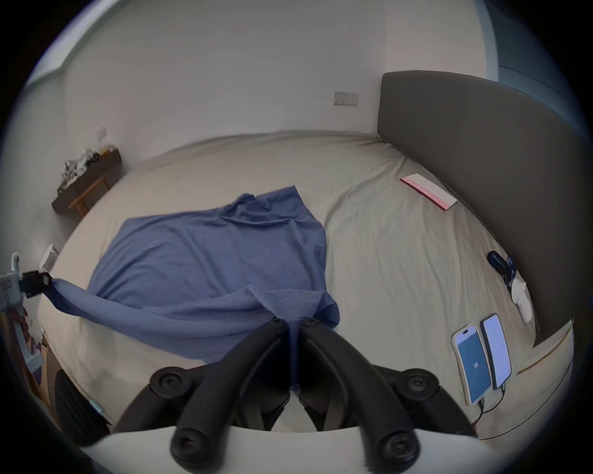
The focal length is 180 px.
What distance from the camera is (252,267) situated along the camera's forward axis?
0.31 meters

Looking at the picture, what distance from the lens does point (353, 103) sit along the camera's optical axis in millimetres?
957

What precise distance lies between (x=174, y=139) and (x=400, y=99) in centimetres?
160.5

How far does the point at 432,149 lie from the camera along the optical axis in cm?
57.8

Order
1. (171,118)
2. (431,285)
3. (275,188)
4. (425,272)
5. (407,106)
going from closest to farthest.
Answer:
(431,285) < (425,272) < (275,188) < (407,106) < (171,118)

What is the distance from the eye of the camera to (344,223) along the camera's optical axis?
39.7 centimetres

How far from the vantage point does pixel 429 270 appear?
0.29 metres

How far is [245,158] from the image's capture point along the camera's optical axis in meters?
0.72

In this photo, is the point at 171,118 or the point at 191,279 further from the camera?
the point at 171,118

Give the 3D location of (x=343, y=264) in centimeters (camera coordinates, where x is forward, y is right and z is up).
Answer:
(31.7, 8.8, -5.1)

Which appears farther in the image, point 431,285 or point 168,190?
point 168,190

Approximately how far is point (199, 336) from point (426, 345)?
34.6cm

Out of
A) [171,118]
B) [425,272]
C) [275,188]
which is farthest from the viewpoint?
[171,118]

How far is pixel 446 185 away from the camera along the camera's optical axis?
545 mm

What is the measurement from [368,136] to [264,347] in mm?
1325

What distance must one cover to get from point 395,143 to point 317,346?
118.3 centimetres

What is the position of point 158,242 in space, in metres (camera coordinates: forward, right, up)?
(0.364, -0.359, -0.014)

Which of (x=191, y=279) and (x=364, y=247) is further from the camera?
(x=364, y=247)

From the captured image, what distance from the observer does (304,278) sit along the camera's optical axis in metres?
0.29

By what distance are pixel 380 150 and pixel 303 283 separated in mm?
889

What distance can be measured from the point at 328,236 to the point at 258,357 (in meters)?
0.32

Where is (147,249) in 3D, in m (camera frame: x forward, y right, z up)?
(0.347, -0.386, -0.031)

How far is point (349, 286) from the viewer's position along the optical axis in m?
0.28
